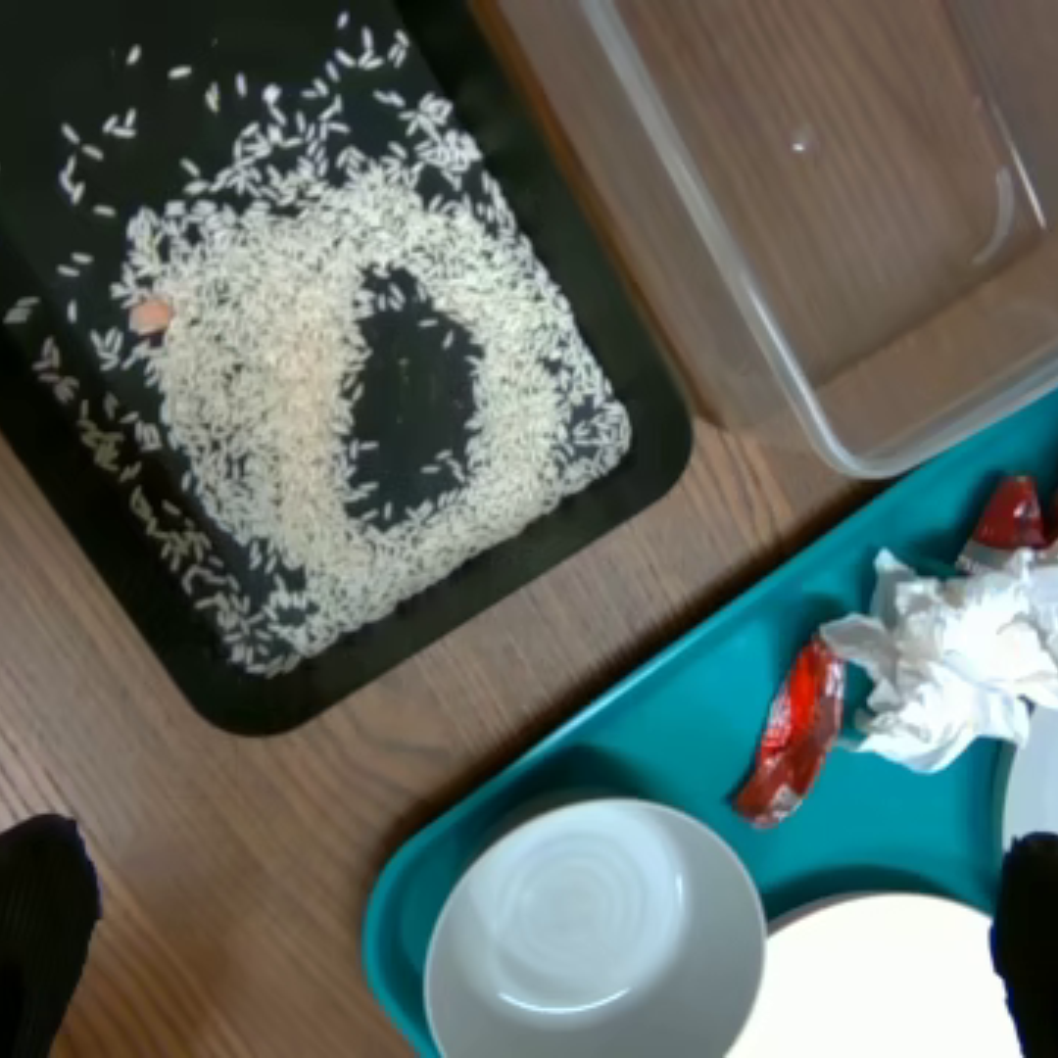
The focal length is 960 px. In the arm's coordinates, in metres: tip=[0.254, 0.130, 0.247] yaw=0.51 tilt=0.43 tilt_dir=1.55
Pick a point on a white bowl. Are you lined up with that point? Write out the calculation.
White bowl: pixel (598, 936)
Going straight down, the gripper lands at: (382, 560)
Gap right in the picture ≈ 0.082 m
Gap up in the picture ≈ -0.148 m
Picture right, in the arm's axes = (cos(yaw), sin(yaw)) = (cos(0.51), sin(0.51)) = (0.873, 0.488)
Picture up, in the arm's axes = (-sin(yaw), cos(yaw)) = (-0.488, 0.873)
Move = gap right × picture right + gap up × picture up = 0.082 × (0.873, 0.488) + (-0.148) × (-0.488, 0.873) = (0.144, -0.089) m
New position = tip + move = (0.254, 0.130) + (0.144, -0.089) = (0.398, 0.041) m
Length of the move = √(0.144² + (-0.089)²) = 0.169 m
Lined up (within 0.02 m)? 0.169 ≥ 0.02, so no
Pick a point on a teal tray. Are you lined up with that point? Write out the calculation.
Teal tray: pixel (891, 827)
Going straight down, the gripper lands at: (382, 560)
Gap right in the picture ≈ 0.208 m
Gap up in the picture ≈ -0.114 m
Picture right, in the arm's axes = (cos(yaw), sin(yaw)) = (cos(0.51), sin(0.51)) = (0.873, 0.488)
Picture up, in the arm's axes = (-sin(yaw), cos(yaw)) = (-0.488, 0.873)
Move = gap right × picture right + gap up × picture up = 0.208 × (0.873, 0.488) + (-0.114) × (-0.488, 0.873) = (0.237, 0.002) m
New position = tip + move = (0.254, 0.130) + (0.237, 0.002) = (0.491, 0.132) m
Length of the move = √(0.237² + 0.002²) = 0.237 m
Lined up (within 0.02 m)? 0.237 ≥ 0.02, so no
